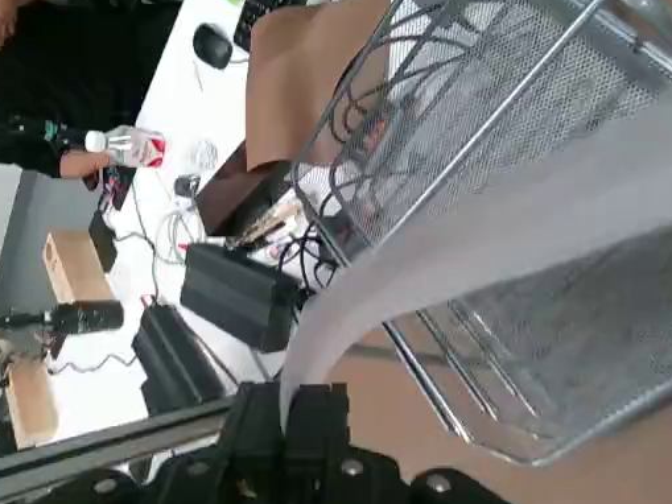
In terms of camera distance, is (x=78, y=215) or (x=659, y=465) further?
(x=78, y=215)

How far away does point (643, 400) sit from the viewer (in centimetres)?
33.4

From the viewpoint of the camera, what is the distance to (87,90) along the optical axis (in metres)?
1.545

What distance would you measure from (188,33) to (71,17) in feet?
2.379

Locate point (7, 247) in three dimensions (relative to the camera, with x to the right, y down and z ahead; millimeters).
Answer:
(-3206, -45, 4873)

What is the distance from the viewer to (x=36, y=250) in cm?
436.4

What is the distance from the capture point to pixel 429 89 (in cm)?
44.4

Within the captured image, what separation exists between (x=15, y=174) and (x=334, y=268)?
4587 mm

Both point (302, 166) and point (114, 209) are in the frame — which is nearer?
point (302, 166)

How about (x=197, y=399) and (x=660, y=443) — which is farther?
(x=197, y=399)

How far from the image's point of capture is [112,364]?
128.5 cm

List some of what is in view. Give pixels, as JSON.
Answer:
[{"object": "mesh tray", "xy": [611, 326]}, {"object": "paper", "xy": [531, 222]}]

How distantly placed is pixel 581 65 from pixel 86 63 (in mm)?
1559

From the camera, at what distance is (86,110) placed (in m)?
1.566

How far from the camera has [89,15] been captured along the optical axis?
152.3cm

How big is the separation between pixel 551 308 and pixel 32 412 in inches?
65.18

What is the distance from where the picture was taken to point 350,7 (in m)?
0.714

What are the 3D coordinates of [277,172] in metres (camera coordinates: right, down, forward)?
(-0.087, -0.120, 0.765)
